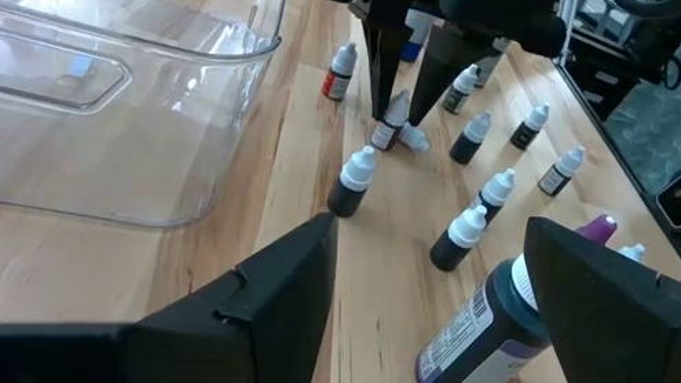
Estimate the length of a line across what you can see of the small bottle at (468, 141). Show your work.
Physical size ~ 4.9 cm
Endpoints: (455, 161), (489, 111)
Size in pixels = sqrt((489 - 455)**2 + (161 - 111)**2) = 60 px
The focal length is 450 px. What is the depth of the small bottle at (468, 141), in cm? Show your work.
Distance from the camera = focal length * physical size / size in pixels = 450 * 4.9 / 60 = 36.8 cm
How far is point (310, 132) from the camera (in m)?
0.31
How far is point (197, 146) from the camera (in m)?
0.26
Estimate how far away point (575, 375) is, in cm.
8.2
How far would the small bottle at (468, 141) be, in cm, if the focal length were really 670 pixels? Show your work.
Distance from the camera = focal length * physical size / size in pixels = 670 * 4.9 / 60 = 54.7 cm
